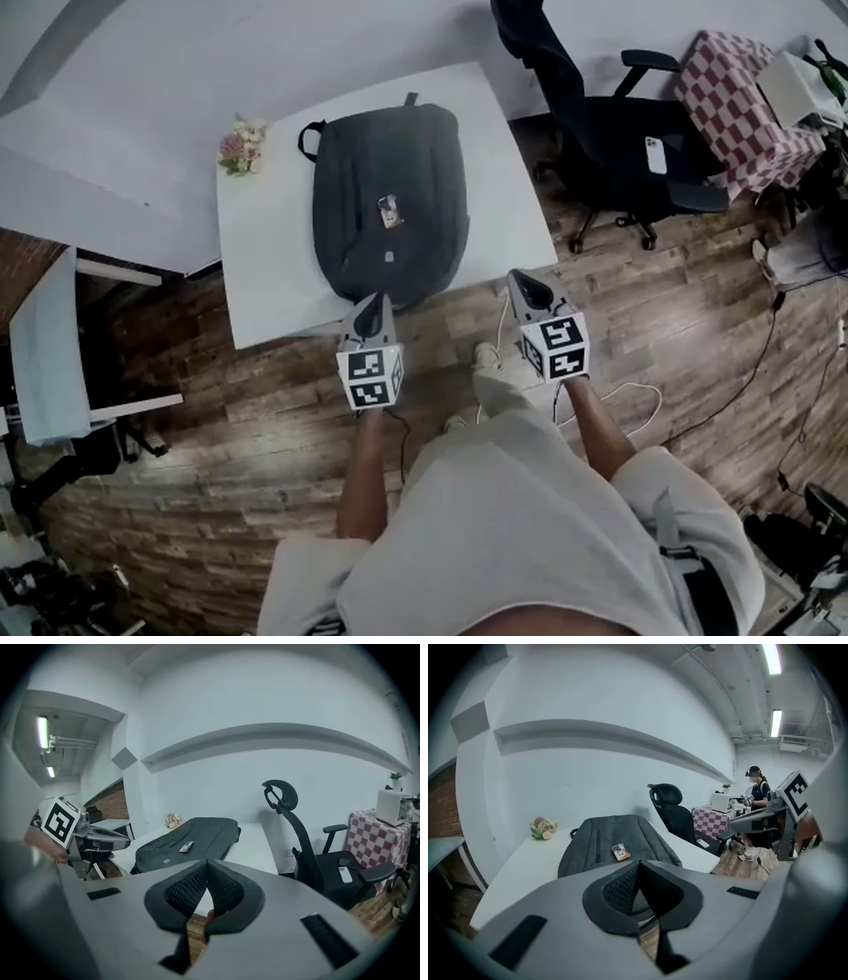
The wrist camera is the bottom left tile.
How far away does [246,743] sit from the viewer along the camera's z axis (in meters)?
0.716

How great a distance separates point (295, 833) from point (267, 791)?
23.93 inches

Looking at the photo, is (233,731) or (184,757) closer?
(233,731)

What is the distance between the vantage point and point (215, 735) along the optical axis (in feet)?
2.310

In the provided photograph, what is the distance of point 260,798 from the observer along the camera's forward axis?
78.5cm

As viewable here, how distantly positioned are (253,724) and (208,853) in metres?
0.866

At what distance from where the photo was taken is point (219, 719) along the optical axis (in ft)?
1.965

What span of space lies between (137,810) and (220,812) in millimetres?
941

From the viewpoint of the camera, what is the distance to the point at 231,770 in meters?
0.810

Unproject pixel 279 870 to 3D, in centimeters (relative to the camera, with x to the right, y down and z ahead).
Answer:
(76.2, 65.5, 85.9)

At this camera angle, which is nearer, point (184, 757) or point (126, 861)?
point (126, 861)

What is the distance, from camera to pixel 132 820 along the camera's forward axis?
1.108 metres

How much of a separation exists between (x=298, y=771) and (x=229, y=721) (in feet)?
2.236

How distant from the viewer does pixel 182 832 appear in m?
0.502

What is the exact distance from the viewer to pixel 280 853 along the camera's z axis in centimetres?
82.0

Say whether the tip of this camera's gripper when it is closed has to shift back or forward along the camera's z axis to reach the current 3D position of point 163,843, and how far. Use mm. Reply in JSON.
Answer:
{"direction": "forward", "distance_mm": 305}

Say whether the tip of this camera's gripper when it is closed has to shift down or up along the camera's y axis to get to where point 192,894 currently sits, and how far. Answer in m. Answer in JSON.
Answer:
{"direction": "down", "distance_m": 0.018}

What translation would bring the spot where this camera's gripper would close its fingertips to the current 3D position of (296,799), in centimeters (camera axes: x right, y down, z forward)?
(34.8, -9.6, 20.7)

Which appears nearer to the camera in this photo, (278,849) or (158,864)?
(158,864)

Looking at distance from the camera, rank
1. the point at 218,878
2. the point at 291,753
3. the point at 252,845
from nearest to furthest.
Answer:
1. the point at 218,878
2. the point at 252,845
3. the point at 291,753

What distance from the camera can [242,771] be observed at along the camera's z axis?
783 millimetres

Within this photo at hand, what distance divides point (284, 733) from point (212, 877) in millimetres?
1084

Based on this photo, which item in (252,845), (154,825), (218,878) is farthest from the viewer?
(154,825)

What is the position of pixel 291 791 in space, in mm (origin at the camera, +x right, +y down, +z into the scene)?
(326, -75, 325)

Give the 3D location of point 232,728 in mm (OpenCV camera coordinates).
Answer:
(172, -618, 607)

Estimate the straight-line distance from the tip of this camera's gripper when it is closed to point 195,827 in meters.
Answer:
0.422

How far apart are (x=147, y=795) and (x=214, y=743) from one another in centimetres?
89.4
